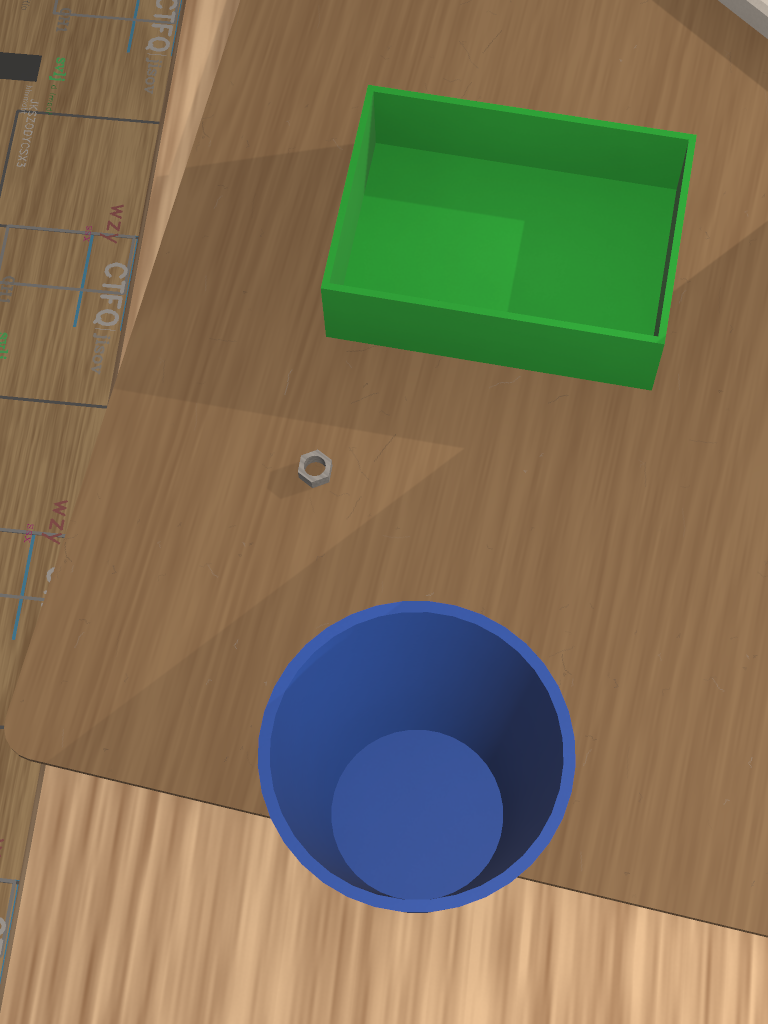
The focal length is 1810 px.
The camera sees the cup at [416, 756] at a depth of 52 centimeters.
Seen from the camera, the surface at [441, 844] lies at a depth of 51 centimeters.
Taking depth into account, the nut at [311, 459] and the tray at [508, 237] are 10 centimeters apart.
